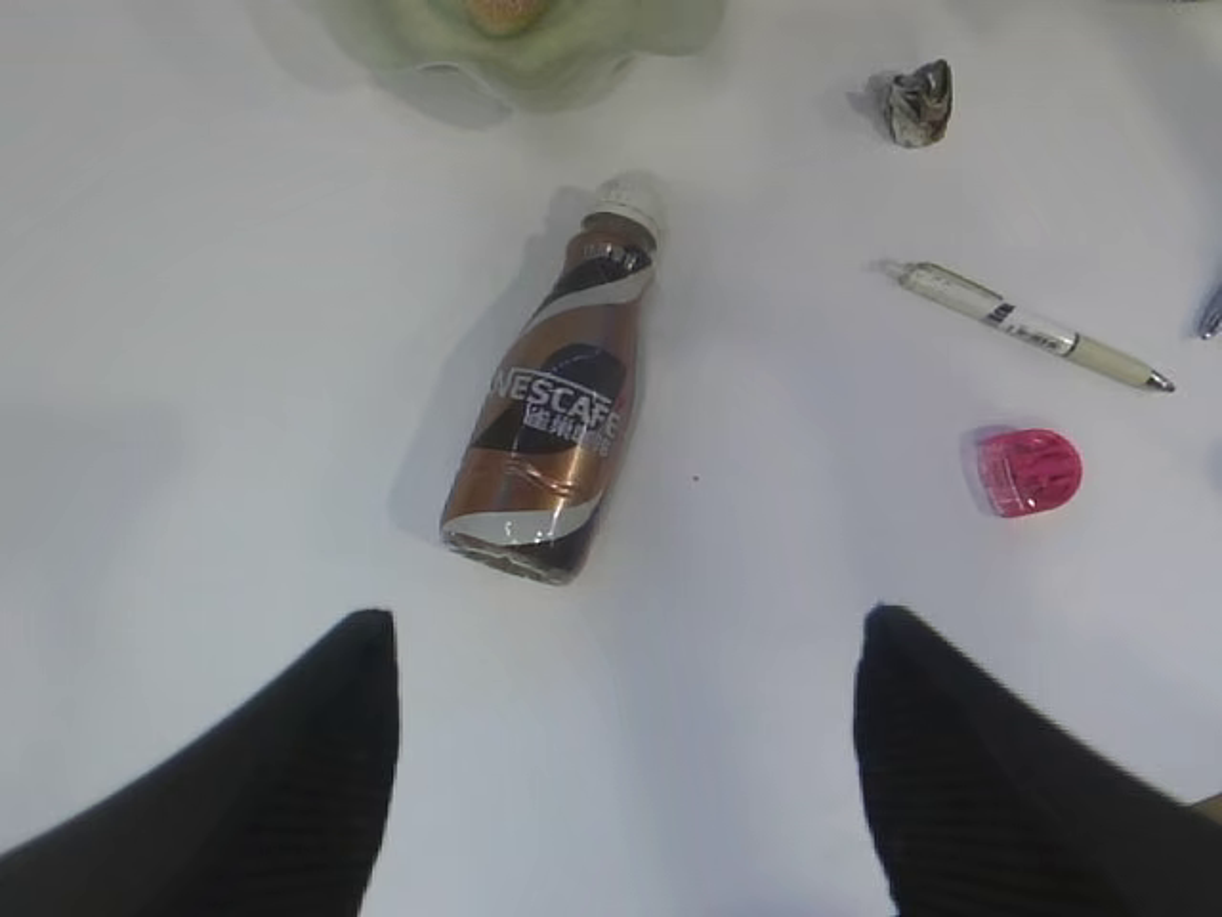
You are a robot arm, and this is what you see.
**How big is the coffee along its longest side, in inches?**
6.6 in

